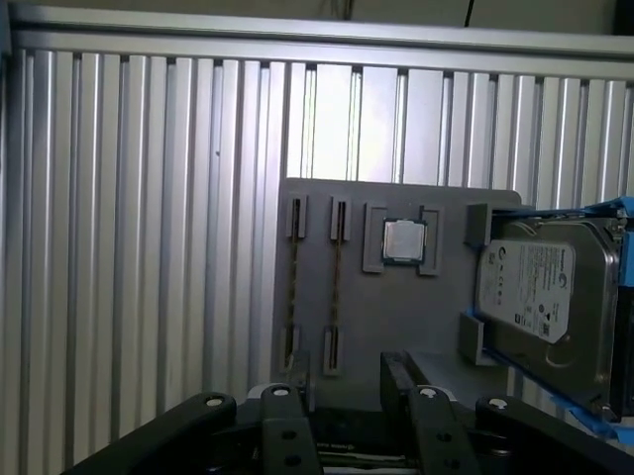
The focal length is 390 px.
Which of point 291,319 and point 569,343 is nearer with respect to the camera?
point 569,343

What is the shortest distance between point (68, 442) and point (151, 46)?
35.7cm

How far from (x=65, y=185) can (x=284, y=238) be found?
19.6cm

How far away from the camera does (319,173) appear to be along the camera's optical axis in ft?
1.103

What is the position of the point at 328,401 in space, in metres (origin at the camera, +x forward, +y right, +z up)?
(0.332, 0.009, -0.135)

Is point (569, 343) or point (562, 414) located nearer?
point (569, 343)

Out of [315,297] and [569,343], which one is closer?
[569,343]

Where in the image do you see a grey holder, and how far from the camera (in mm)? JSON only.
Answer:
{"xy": [396, 318], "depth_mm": 335}

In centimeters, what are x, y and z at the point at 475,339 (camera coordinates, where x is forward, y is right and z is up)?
(30.6, 12.3, -7.7)

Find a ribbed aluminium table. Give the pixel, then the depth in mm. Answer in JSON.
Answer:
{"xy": [150, 247], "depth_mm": 338}

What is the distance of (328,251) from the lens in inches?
13.01

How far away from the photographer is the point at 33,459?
0.346 meters

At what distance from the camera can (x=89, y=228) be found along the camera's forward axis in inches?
13.25

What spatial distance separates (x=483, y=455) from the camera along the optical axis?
0.105m

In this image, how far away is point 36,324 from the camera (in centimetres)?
34.0

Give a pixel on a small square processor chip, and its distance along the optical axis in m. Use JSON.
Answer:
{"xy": [401, 241], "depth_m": 0.321}

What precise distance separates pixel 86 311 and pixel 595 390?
37.3cm

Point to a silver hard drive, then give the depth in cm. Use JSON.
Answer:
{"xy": [541, 286], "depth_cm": 24.1}

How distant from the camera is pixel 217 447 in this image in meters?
0.100

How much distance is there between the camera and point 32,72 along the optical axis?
331 millimetres

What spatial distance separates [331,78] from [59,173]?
0.814ft
